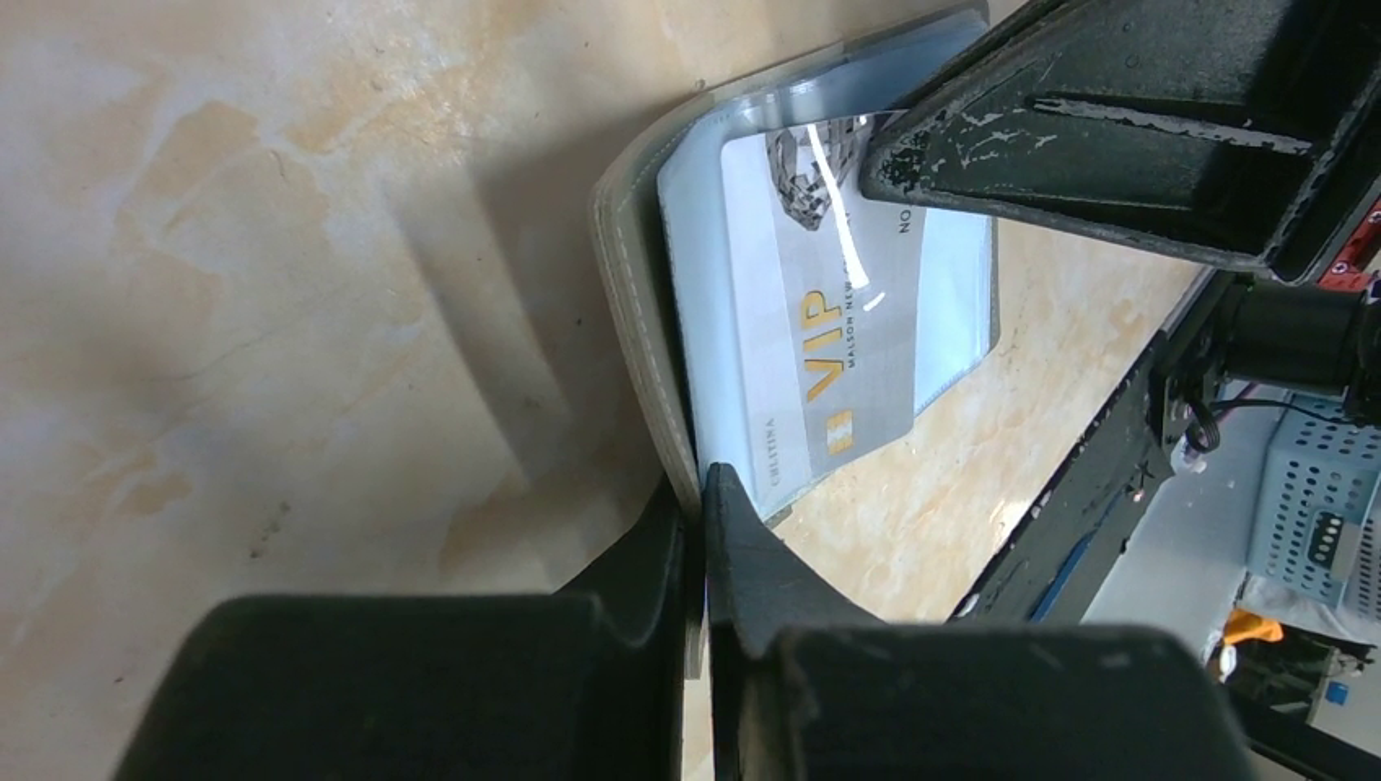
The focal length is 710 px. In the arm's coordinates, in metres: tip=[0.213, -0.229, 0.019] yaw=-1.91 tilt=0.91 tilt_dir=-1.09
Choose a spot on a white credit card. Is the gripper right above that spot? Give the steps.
White credit card: pixel (821, 243)
Where the gripper would land: (677, 471)
Error right in the image ≈ 0.030 m
Error up in the image ≈ 0.049 m
Image right, in the arm's axes = (cos(yaw), sin(yaw)) = (cos(-1.91), sin(-1.91)) = (-0.333, -0.943)
Image up, in the arm's axes = (-sin(yaw), cos(yaw)) = (0.943, -0.333)
Move = error right · image right + error up · image up = 0.030 · (-0.333, -0.943) + 0.049 · (0.943, -0.333) = (0.036, -0.045) m
Goal = tip + move = (0.213, -0.229) + (0.036, -0.045) = (0.249, -0.274) m
Distance to move = √(0.036² + (-0.045)²) = 0.058 m
Lined up (within 0.02 m)? 0.058 ≥ 0.02, so no
